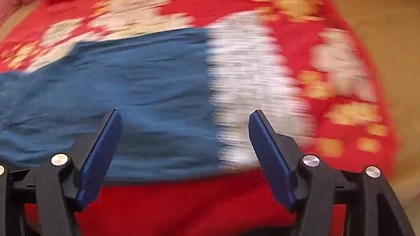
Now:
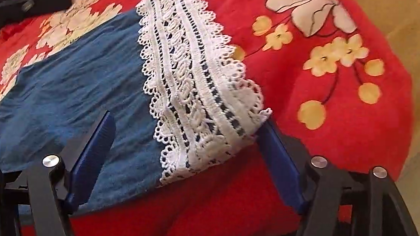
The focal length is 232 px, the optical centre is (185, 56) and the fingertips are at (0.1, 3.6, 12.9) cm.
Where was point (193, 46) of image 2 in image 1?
[258, 79]
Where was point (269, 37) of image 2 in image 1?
[310, 88]
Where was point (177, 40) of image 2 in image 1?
[246, 70]
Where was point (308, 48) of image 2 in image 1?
[336, 104]
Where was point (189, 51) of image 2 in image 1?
[255, 82]
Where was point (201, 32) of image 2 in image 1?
[266, 70]
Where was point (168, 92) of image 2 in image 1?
[231, 108]
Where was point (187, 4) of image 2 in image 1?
[258, 43]
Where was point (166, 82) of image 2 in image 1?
[231, 100]
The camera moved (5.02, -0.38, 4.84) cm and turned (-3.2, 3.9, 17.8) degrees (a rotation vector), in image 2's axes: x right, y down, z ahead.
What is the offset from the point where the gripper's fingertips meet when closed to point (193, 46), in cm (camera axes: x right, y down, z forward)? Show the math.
Same point in image 1: (258, 79)
Lens distortion: too large to triangulate
Depth by eye ≈ 15.4 cm
Right of the camera = (x - centre x) * depth / focal length = (193 - 185) * 15.4 / 232 = 0.5 cm
Down from the camera = (y - centre y) * depth / focal length = (46 - 56) * 15.4 / 232 = -0.7 cm
Offset = (right, down, depth) - fingertips = (0.5, -0.7, 15.4) - (0.1, 3.6, 12.9) = (0.4, -4.3, 2.5) cm
Between the fingers? no
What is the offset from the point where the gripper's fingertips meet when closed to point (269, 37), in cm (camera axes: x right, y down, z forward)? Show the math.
Same point in image 1: (310, 88)
Lens distortion: too large to triangulate
Depth by eye ≈ 15.4 cm
Right of the camera ≈ 5.9 cm
Down from the camera ≈ -1.3 cm
Offset = (right, down, depth) - fingertips = (5.9, -1.3, 15.4) - (0.1, 3.6, 12.9) = (5.8, -4.9, 2.5) cm
Between the fingers? no
